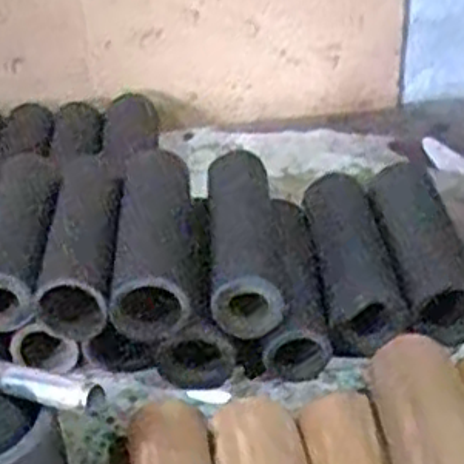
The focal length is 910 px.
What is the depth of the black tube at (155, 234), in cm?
68.9
